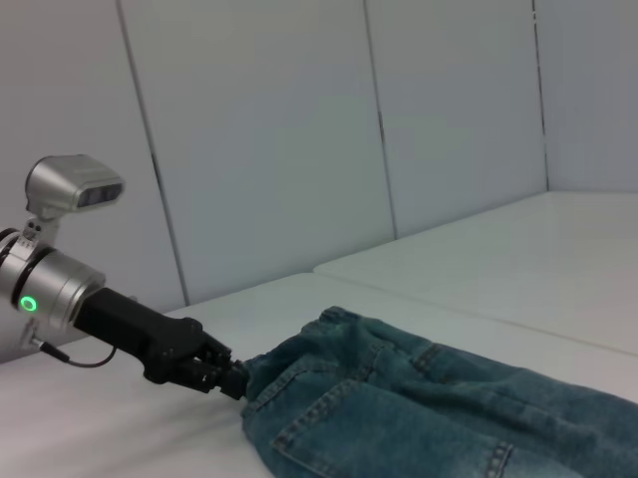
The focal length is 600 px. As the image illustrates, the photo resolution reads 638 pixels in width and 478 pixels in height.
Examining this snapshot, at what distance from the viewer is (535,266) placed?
0.788 meters

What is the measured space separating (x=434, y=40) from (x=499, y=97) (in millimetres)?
182

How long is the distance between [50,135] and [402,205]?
1.879 ft

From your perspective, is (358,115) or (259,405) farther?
(358,115)

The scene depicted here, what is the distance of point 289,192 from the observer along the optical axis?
3.157ft

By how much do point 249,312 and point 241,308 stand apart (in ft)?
0.104

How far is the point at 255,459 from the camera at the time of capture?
44.1 cm

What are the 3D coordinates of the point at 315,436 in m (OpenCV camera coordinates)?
(-0.007, 0.141, 0.436)

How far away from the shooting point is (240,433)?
0.483 metres

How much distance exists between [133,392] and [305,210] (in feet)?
1.490

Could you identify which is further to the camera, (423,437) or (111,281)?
(111,281)

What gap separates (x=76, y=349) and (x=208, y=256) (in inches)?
8.89

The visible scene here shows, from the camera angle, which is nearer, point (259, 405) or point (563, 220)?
point (259, 405)

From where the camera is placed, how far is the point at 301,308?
0.788 m

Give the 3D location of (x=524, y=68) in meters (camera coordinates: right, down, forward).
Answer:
(0.379, -0.329, 1.158)

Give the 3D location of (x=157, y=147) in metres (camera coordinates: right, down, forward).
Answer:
(-0.238, -0.131, 0.854)

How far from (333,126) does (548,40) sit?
1.551 ft

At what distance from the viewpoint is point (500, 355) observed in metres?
0.545

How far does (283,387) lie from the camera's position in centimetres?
51.3

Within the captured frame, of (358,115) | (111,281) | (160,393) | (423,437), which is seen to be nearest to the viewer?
(423,437)

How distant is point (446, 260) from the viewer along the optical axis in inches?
35.01

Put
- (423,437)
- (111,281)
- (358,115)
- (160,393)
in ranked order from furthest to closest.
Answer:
(358,115), (111,281), (160,393), (423,437)

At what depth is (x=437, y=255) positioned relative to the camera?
92.9cm
